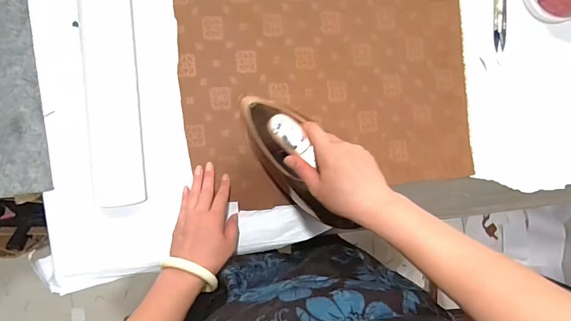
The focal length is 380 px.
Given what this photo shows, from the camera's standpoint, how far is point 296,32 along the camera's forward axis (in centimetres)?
61.5

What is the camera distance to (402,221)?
39.7cm

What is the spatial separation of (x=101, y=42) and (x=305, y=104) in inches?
12.46

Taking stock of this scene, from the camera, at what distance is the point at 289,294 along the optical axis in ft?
1.124

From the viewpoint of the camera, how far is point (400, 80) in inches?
25.22

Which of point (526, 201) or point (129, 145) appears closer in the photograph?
point (129, 145)

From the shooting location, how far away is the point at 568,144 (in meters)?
0.697

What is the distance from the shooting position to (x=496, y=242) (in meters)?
1.584

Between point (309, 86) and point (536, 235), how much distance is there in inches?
62.75

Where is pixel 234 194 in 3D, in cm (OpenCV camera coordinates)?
(-8.2, 5.5, 62.4)

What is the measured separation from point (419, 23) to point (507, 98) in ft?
0.696

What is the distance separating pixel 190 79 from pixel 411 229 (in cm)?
40.6

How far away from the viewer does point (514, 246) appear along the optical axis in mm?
1591

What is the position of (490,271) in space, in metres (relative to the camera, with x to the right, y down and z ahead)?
(0.191, 0.104, 0.347)

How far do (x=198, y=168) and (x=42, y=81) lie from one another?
10.30 inches

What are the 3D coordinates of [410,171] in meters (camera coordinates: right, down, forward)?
(0.215, 0.019, 0.646)

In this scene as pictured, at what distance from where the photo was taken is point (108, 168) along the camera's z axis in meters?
0.562

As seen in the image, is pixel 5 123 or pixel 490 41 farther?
pixel 490 41

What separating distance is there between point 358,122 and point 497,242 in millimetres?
1298

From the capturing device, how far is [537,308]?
1.048 ft

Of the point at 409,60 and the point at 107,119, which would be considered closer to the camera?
the point at 107,119
